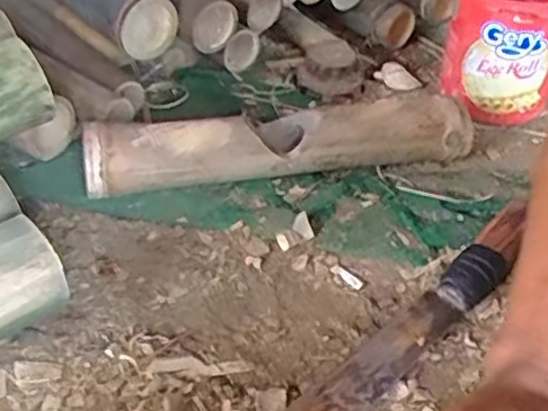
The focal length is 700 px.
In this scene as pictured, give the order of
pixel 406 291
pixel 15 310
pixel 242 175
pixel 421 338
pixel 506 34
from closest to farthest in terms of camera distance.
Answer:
pixel 15 310 < pixel 421 338 < pixel 406 291 < pixel 242 175 < pixel 506 34

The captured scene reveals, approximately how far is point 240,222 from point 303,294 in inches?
3.65

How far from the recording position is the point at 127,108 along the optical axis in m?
0.70

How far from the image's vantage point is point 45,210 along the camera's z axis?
64.8cm

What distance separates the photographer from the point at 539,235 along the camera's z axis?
0.36 m

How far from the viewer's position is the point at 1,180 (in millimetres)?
545

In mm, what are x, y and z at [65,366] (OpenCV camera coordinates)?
(-153, 119, 510)

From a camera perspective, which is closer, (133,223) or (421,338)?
(421,338)

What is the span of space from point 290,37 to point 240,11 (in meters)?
0.16

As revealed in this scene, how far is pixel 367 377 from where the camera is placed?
52.5cm

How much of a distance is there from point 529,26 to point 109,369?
22.34 inches

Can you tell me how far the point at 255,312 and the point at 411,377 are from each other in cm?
13.4

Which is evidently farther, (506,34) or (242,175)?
(506,34)

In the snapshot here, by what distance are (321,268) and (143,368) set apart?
0.19 meters

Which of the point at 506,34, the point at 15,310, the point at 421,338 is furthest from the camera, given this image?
the point at 506,34

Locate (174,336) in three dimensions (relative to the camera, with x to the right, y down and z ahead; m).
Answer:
(-0.079, 0.103, 0.547)

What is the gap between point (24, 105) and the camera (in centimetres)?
53.5

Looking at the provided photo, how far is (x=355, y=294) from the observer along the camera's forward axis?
2.002 feet

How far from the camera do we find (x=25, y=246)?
1.625 ft

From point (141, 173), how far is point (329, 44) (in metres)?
0.35

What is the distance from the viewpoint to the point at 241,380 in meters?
0.52

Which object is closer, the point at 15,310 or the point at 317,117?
the point at 15,310

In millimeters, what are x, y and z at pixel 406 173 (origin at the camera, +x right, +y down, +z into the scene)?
(140, -34, 743)
